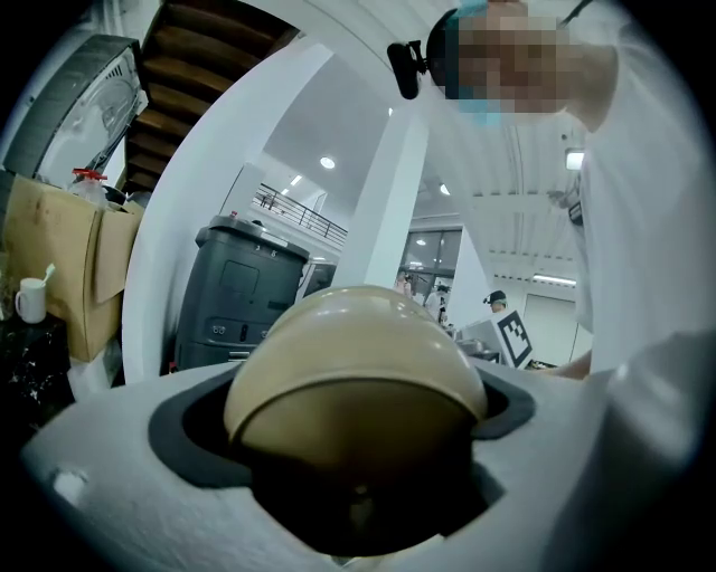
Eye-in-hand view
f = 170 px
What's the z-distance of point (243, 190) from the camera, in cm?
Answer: ~150cm.
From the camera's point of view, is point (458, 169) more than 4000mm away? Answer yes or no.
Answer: No.
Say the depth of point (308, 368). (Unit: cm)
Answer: ~7cm.
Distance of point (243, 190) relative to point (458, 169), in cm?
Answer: ~241cm.
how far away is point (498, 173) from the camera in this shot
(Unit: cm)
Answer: ~138cm.
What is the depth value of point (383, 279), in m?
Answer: ~0.79m.
